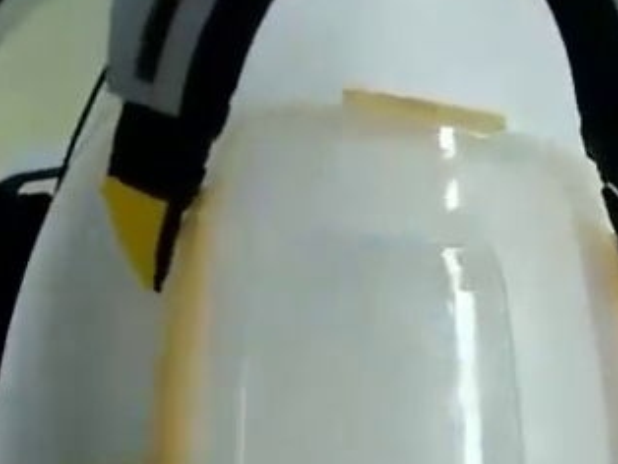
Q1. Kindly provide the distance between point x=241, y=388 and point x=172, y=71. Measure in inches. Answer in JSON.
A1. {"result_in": 6.0}

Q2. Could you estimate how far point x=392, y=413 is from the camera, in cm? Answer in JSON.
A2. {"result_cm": 17.9}

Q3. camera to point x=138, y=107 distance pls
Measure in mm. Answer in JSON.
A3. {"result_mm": 95}

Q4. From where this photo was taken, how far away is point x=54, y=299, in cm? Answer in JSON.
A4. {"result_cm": 18.1}

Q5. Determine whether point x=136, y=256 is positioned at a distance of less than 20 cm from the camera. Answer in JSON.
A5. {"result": true}

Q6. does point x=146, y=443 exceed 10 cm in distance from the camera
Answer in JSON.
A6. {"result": true}

